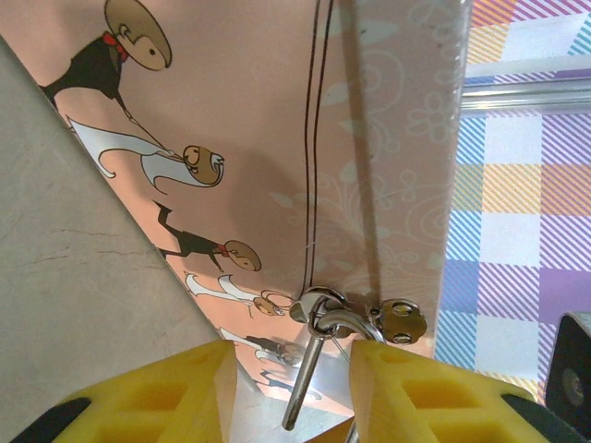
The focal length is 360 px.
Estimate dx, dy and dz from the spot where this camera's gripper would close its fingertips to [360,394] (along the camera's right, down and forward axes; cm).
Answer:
(1.5, 0.4, -1.1)

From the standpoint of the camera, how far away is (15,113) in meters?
0.076

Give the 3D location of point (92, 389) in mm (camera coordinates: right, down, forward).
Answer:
(-36, 30, 66)

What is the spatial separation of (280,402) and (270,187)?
0.646 feet

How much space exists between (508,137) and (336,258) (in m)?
0.687

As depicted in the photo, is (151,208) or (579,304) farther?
(579,304)

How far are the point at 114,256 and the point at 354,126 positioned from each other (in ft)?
0.255

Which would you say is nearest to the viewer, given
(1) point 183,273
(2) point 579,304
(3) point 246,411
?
(1) point 183,273

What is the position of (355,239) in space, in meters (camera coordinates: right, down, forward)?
(0.015, 0.004, 0.082)

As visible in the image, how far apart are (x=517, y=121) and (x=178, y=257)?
28.06 inches

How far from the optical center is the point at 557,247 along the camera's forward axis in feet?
1.906

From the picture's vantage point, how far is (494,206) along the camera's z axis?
2.056ft

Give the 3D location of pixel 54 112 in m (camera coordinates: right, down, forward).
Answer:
(-0.055, -0.026, 0.083)

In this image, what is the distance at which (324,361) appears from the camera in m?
0.136

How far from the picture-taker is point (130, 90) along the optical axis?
72 mm

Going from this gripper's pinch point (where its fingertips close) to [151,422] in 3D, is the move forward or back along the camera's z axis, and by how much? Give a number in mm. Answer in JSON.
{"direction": "back", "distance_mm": 35}

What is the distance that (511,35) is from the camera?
51.9 centimetres

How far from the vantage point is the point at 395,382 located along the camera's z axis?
0.068 m

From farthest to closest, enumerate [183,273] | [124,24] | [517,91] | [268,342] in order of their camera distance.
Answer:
1. [517,91]
2. [268,342]
3. [183,273]
4. [124,24]

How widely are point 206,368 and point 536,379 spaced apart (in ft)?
2.162

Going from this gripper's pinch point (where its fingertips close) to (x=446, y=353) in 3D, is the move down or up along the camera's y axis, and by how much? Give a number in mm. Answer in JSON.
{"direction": "down", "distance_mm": 185}

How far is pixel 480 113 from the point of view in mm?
664

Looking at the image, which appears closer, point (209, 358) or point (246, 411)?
point (209, 358)

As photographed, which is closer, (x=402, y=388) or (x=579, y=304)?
(x=402, y=388)

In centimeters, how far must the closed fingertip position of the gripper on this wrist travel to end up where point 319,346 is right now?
2.2

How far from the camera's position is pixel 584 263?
0.564 metres

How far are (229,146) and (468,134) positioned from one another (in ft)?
2.295
